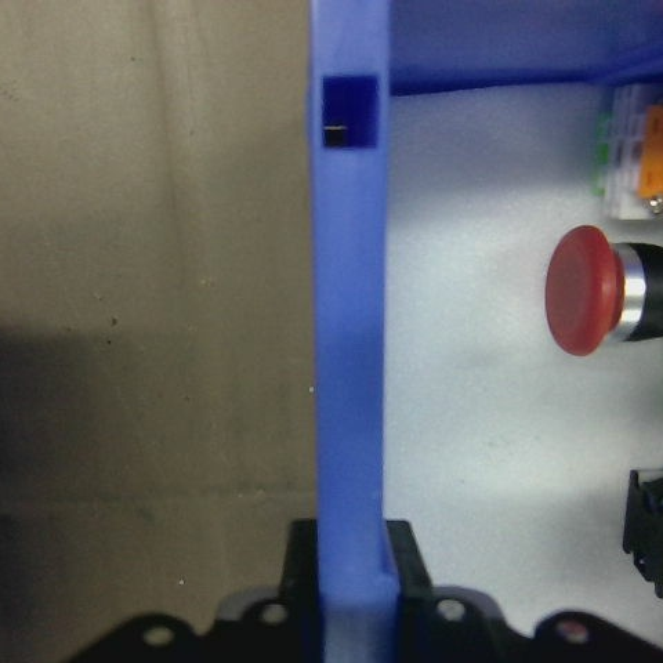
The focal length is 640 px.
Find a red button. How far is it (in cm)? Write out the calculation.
Pixel: (584, 275)
Endpoints: (584, 227), (584, 354)
Apparent size = 354 - 227 = 127 px
Actual size ≈ 3.7 cm
Depth = focal length · actual size / apparent size = 640 · 3.7 / 127 = 18.6 cm
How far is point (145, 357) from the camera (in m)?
0.249
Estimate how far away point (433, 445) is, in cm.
22.6
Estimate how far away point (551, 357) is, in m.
0.216
